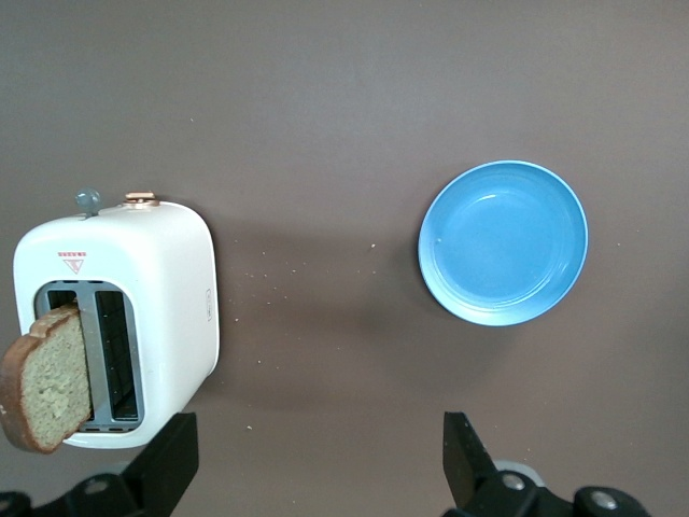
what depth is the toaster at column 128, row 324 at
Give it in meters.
0.37 m

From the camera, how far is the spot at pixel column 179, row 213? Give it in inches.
18 in

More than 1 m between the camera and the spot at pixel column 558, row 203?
No

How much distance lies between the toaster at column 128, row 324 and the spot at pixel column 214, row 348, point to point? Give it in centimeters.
16 cm

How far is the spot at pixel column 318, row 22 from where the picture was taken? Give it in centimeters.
46 cm

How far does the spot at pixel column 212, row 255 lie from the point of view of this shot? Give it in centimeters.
50 cm

